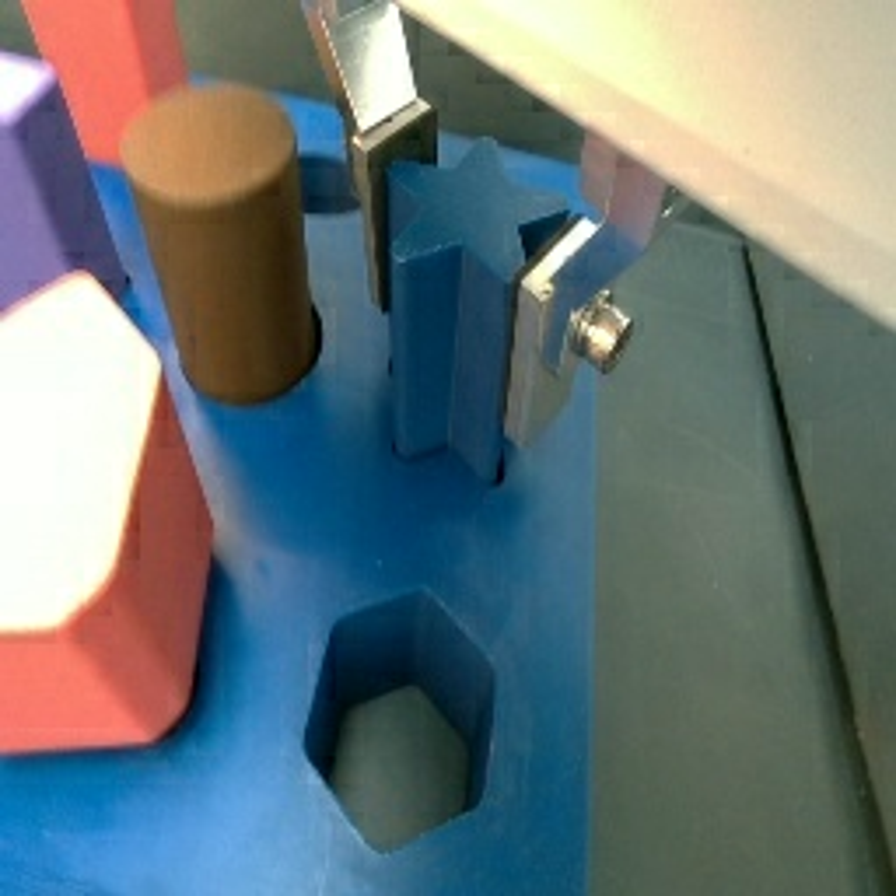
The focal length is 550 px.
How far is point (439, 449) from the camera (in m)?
0.156
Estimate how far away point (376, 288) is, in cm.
14.8
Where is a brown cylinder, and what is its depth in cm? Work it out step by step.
Position in the image: (211, 173)
Endpoints: (156, 263), (300, 221)
Apparent size = sqrt((300 - 156)^2 + (263 - 221)^2) = 150 px
Real size ≈ 3.5 cm
Depth = focal length * real size / apparent size = 550 * 3.5 / 150 = 12.8 cm
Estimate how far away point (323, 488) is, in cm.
14.8
